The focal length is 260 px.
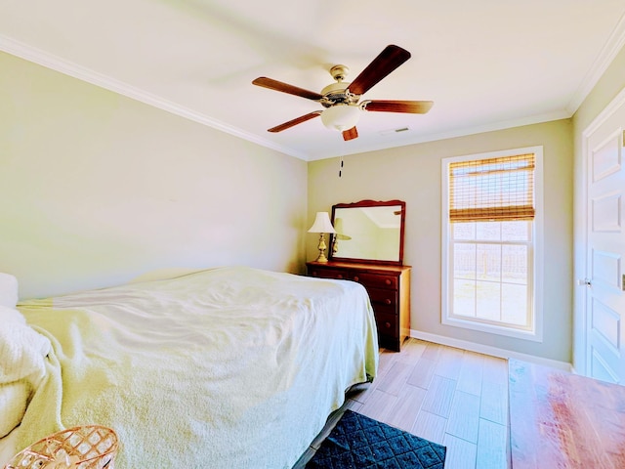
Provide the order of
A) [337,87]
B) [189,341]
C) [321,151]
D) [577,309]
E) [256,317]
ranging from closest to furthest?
[189,341]
[256,317]
[337,87]
[577,309]
[321,151]

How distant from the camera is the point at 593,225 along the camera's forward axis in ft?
6.46

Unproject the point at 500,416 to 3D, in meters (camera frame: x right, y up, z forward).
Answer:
(1.34, -1.30, 1.87)

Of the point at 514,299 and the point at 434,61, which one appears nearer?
the point at 434,61

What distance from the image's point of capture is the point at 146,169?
2.25m

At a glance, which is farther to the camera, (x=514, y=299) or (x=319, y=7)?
(x=514, y=299)

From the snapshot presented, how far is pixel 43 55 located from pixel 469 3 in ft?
8.40

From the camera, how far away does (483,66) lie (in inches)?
70.0

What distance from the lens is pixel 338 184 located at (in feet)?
12.4

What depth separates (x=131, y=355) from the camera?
994 mm

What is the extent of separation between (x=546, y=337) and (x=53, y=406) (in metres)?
3.50

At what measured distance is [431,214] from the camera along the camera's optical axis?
3080 millimetres

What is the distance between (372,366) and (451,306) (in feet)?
4.59

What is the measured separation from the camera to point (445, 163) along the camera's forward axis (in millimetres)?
2992

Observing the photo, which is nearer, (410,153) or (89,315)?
(89,315)

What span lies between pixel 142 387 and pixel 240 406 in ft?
1.26

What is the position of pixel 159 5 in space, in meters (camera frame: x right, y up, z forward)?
(-0.78, 1.16, 1.33)

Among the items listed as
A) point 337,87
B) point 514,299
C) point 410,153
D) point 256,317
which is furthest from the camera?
point 410,153

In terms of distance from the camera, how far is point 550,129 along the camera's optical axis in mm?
2477

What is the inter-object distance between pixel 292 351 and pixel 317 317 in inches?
12.2

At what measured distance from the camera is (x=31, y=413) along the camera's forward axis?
0.70 metres

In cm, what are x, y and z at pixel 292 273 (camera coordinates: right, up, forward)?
(-29, -56, 380)

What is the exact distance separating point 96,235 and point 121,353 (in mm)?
1394
